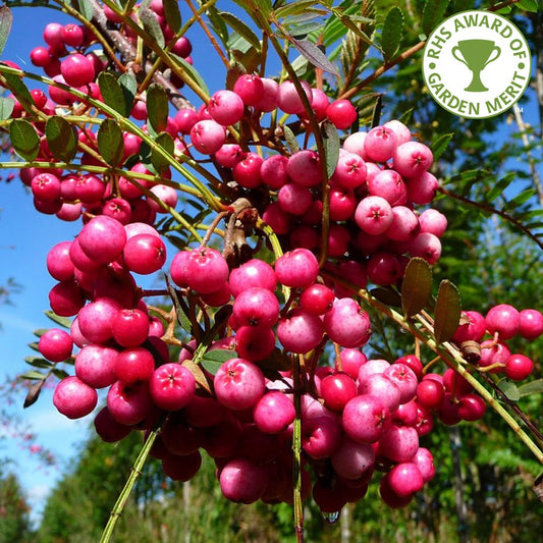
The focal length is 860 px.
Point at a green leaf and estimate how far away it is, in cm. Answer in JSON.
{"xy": [446, 312], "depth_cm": 17.4}
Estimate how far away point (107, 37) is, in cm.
23.9
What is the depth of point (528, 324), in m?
0.208
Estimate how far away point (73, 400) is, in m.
0.173
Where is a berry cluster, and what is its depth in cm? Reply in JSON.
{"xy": [499, 335], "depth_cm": 20.4}
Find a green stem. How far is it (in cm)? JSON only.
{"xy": [296, 450], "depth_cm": 15.7}
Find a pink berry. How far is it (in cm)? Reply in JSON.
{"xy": [238, 384], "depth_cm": 16.0}
